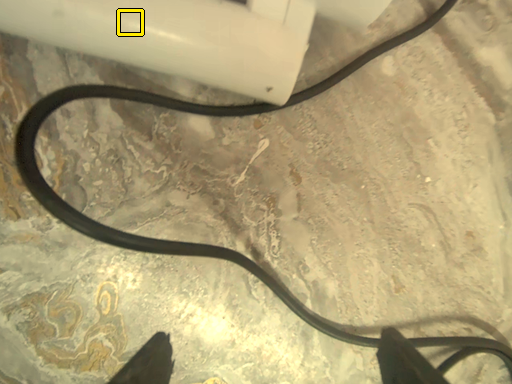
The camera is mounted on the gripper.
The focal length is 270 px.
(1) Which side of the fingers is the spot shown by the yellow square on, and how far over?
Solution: 5.2 centimeters left
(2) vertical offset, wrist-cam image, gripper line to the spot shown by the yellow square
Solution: 9.4 centimeters up
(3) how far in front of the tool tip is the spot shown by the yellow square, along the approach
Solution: approximately 4.9 centimeters
